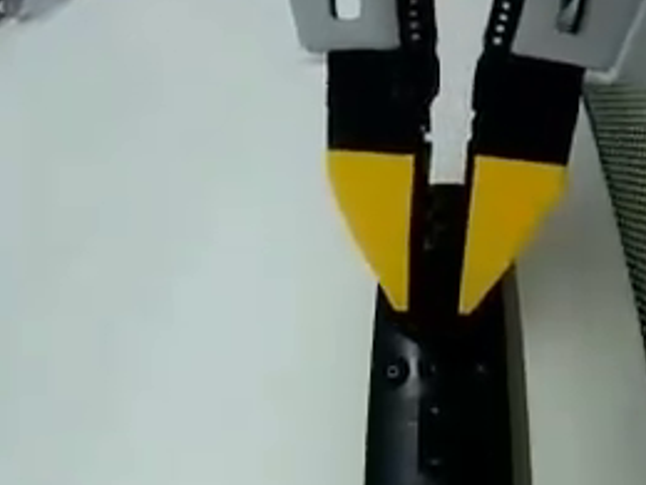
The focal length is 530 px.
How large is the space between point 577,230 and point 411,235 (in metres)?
0.089

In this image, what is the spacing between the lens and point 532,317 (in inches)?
6.58

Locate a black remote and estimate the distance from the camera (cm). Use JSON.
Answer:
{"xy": [431, 473], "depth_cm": 13.0}

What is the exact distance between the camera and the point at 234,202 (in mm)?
228

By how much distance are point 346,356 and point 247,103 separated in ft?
0.505

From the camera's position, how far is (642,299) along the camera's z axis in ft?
0.543

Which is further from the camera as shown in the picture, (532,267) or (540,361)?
(532,267)

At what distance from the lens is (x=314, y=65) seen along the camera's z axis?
0.277 meters

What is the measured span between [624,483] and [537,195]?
0.093 meters

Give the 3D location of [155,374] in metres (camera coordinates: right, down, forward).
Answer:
(-0.065, 0.047, 0.187)

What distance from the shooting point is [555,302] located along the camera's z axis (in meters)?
0.168

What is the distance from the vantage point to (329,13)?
11.1 centimetres

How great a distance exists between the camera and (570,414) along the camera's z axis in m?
0.145

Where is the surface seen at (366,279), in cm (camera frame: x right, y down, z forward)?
(1.6, 1.4, 19.0)

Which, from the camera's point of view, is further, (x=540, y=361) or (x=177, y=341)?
(x=177, y=341)

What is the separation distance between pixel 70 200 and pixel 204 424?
0.502 feet

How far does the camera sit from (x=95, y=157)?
27.4cm

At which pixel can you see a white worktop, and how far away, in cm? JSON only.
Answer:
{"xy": [73, 396], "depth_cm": 18.9}

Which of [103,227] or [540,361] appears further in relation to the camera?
[103,227]
